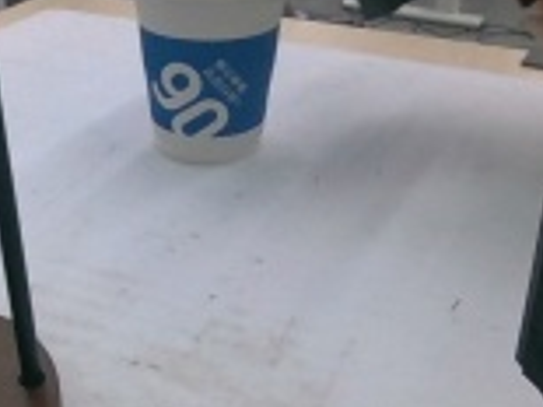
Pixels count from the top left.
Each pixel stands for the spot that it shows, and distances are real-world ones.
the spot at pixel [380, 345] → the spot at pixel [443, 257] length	68 millimetres
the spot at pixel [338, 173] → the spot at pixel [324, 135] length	47 millimetres
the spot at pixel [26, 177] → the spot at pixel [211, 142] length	97 millimetres
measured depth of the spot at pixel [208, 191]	375 millimetres
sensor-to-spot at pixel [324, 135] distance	437 millimetres
